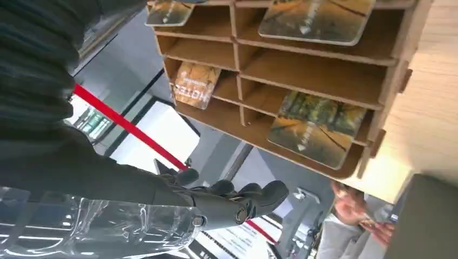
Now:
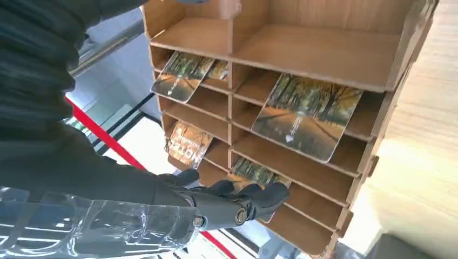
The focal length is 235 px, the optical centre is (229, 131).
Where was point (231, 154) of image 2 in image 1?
[241, 80]
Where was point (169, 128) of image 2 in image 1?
[173, 74]
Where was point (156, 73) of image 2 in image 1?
[150, 6]
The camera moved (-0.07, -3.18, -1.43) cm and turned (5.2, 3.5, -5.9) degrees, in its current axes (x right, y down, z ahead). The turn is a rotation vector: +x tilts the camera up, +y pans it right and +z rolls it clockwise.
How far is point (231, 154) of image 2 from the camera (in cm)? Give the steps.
In image 1: (241, 80)
Lens distortion: small
Without the rotation = (241, 80) rotated by (-5.2, -3.5, 5.9) degrees = (231, 103)
Shift in y = 103 - 154 = -51 px
Pixels from centre = 103 - 131 = -28 px
Depth = (focal length · move down - pixels from centre · move ahead) / shift = (235 · (-3.18) - (-28) · (-1.43)) / (-51) = (-747.3 - 40.04) / (-51) = -787.34 / (-51) = 15.4 cm
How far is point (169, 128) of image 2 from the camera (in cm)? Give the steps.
In image 1: (173, 74)
Lens distortion: small
Without the rotation = (173, 74) rotated by (-5.2, -3.5, 5.9) degrees = (164, 89)
Shift in y = 89 - 128 = -39 px
Pixels from centre = 89 - 131 = -42 px
Depth = (focal length · move down - pixels from centre · move ahead) / shift = (235 · (-3.18) - (-42) · (-1.43)) / (-39) = (-747.3 - 60.06) / (-39) = -807.36 / (-39) = 20.7 cm
